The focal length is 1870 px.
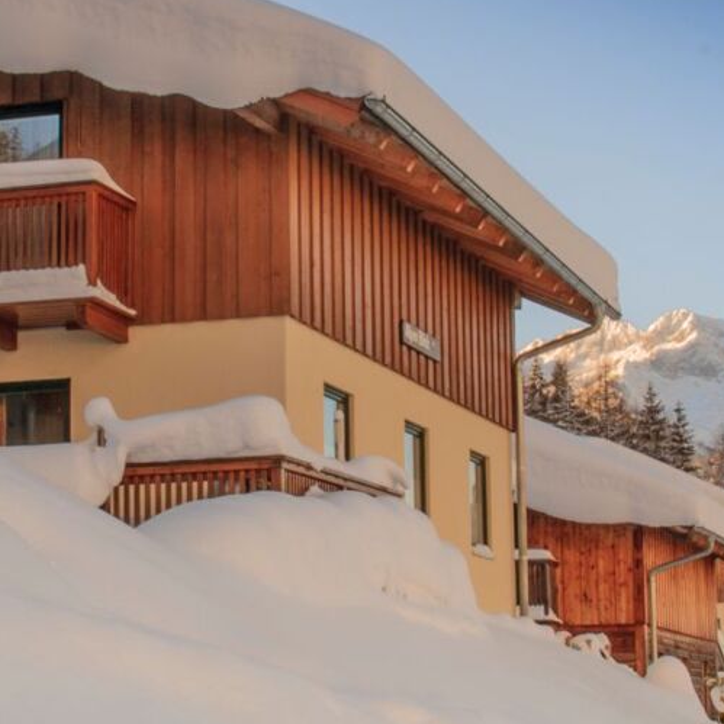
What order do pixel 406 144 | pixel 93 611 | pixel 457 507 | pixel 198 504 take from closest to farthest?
1. pixel 93 611
2. pixel 198 504
3. pixel 406 144
4. pixel 457 507

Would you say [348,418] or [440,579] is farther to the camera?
[348,418]

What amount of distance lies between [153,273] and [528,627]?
5.33m

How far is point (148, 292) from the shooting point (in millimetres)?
19306

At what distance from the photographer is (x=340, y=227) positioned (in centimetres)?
2031

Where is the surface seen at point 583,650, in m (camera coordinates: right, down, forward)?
(2.42, 3.15, 20.62)

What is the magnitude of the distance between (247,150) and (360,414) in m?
3.35

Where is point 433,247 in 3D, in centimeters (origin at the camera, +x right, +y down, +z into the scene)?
(90, -145, 2372)

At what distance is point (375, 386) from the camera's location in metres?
21.3

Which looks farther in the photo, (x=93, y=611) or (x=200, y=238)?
(x=200, y=238)

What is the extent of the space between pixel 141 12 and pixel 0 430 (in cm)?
482

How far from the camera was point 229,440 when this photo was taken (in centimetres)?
1677

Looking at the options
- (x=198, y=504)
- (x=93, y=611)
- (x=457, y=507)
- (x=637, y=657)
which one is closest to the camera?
(x=93, y=611)

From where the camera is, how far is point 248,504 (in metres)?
14.6

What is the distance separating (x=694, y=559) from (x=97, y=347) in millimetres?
15200

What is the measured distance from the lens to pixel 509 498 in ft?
87.8

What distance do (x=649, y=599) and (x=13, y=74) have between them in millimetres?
15502

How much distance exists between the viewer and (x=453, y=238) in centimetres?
2440

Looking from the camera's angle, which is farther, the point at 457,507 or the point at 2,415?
the point at 457,507

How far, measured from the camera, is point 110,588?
423 inches

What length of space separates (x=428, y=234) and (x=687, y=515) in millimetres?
8444

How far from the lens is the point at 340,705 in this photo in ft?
32.3

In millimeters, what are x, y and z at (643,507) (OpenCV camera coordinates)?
(4487, 2313, 30102)
